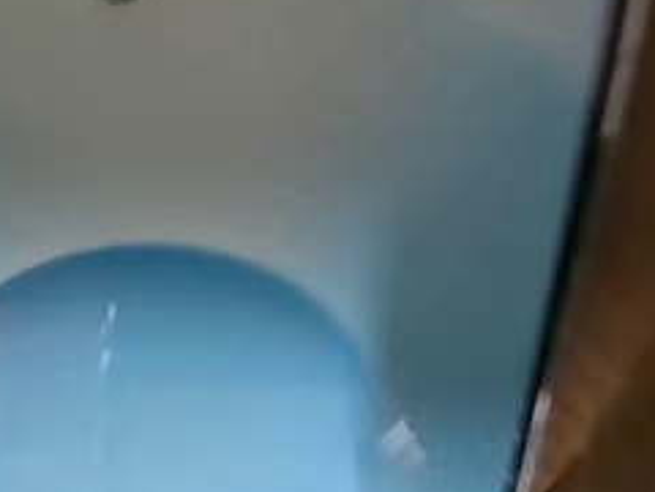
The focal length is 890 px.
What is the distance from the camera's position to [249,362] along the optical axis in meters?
0.08

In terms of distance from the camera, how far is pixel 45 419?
75 millimetres

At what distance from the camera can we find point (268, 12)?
64 mm

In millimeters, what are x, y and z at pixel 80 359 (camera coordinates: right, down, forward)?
(-21, 10, 73)

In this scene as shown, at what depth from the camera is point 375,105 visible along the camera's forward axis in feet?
0.23

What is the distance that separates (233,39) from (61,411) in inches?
1.39

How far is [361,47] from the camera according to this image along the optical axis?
0.07 m

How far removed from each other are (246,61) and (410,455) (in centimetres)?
4.1

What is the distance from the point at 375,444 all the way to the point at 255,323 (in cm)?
1.8

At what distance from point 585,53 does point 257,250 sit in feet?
0.09

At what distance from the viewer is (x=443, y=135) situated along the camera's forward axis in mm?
71

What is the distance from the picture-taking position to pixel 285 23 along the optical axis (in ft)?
0.21

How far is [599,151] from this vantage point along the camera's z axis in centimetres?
7.8

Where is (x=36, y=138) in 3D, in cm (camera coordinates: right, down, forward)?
(-2.2, -0.8, 6.4)

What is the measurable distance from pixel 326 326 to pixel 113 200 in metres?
0.02

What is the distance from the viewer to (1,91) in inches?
2.42

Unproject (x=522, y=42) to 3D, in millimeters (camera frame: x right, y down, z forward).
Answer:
(14, -15, 70)
